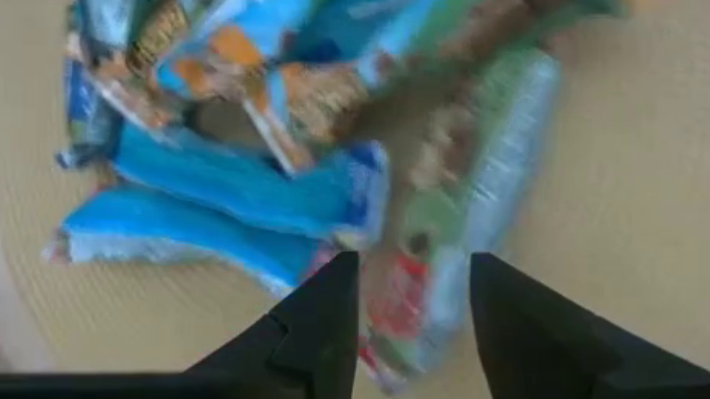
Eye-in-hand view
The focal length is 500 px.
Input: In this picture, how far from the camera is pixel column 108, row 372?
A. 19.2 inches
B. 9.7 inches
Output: B
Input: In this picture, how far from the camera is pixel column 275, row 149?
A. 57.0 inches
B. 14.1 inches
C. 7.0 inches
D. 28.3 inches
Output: C
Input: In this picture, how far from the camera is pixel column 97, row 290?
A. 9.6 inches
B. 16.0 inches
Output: A
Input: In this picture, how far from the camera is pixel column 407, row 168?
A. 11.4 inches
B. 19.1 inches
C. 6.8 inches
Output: C
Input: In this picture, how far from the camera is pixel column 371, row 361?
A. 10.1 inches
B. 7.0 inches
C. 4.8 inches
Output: B
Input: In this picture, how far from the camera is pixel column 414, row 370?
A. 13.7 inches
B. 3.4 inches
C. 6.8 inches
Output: C
